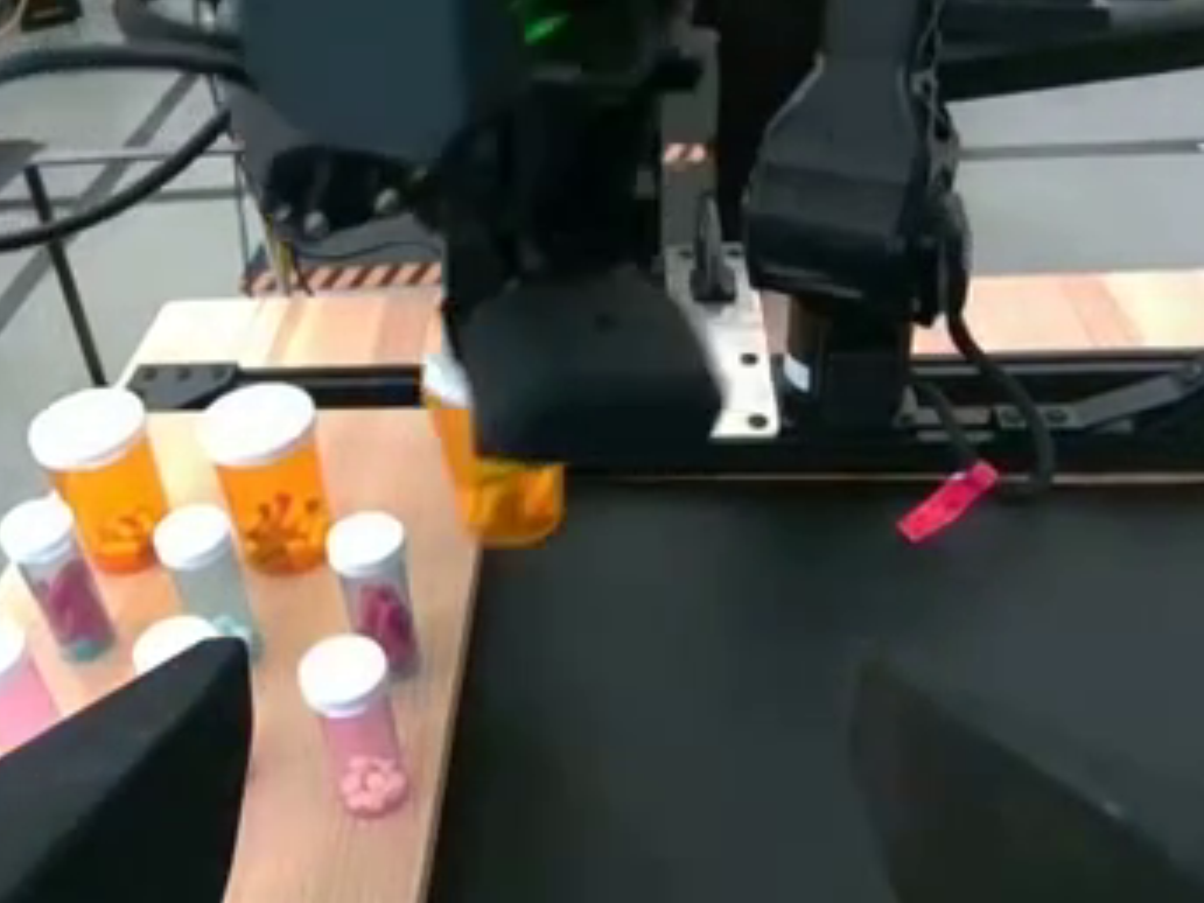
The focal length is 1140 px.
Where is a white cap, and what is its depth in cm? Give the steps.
Location: (85, 428)
Opposite edges: (28, 434), (140, 424)
Span in pixels = √((140 - 28)² + (434 - 424)²) = 112 px
Real span ≈ 4.5 cm
Distance = focal length × real span / span in pixels = 1140 × 4.5 / 112 = 45.8 cm
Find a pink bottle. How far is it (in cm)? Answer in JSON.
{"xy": [344, 666], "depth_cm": 33.8}
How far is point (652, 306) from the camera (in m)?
0.29
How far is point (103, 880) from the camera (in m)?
0.07
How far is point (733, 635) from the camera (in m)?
0.47
